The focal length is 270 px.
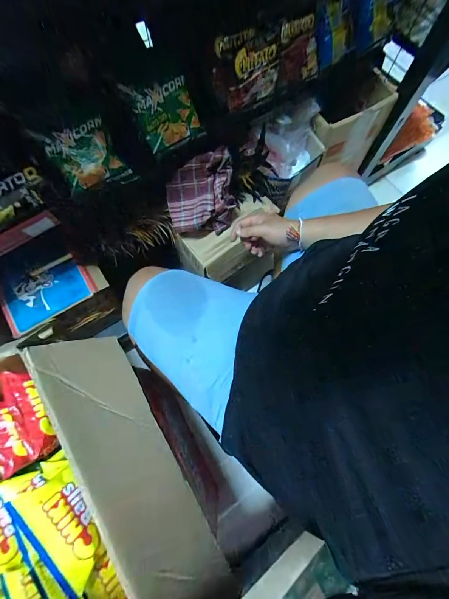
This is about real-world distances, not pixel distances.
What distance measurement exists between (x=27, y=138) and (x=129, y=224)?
0.217m

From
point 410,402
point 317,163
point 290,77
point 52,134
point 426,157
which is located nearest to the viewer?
point 410,402

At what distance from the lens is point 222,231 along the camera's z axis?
64.9cm

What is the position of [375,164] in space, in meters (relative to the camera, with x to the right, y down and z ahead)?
(0.540, -0.483, 0.953)

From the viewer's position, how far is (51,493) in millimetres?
340

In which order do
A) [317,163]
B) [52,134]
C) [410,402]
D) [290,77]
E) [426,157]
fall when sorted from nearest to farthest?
[410,402], [52,134], [290,77], [317,163], [426,157]

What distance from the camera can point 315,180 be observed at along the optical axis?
853 mm

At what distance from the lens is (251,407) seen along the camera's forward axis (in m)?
0.429

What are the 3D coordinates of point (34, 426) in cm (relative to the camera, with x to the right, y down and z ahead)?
(-26.3, 17.5, 38.0)

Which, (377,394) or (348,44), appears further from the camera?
(348,44)

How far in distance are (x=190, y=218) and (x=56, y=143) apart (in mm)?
268

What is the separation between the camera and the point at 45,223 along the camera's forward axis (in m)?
0.503

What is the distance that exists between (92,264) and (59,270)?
76 millimetres

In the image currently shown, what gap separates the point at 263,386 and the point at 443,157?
4.668 ft

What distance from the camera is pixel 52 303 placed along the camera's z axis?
2.032ft

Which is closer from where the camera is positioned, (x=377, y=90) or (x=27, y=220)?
(x=27, y=220)

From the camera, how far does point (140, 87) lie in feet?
1.580

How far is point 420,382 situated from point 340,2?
2.465ft

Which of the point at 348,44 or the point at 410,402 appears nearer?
the point at 410,402

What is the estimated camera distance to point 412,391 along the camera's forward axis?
0.374 metres

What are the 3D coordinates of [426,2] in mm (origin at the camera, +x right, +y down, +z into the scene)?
(464, -681, 608)

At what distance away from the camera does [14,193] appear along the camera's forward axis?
476mm

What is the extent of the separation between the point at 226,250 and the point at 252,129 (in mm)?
274
